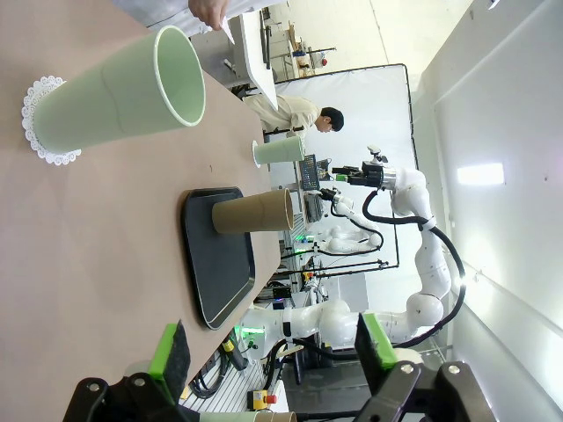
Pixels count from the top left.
Could you check if the surface at (309, 79) is closer to the camera than 800 cm?
=> Yep
Could you check if the surface at (186, 293) is closer to the camera than 23 cm?
=> Nope
Could you check if the surface at (537, 246) is closer to the camera than 100 cm?
=> Nope
Could you check if the surface at (174, 200) is closer to the camera than 20 cm?
=> Nope
Could you check if the surface at (453, 51) is closer to the camera than 460 cm?
=> Yep
Could you check if the surface at (245, 116) is closer to the camera than 70 cm?
=> Nope
Not the pixel distance, the real one: how far is the surface at (453, 51) from the surface at (174, 200)? (Unit: centimeters)
=> 367 cm
Give the depth of the surface at (515, 26) relative to the camera. (Unit: centimeters)
=> 168 cm
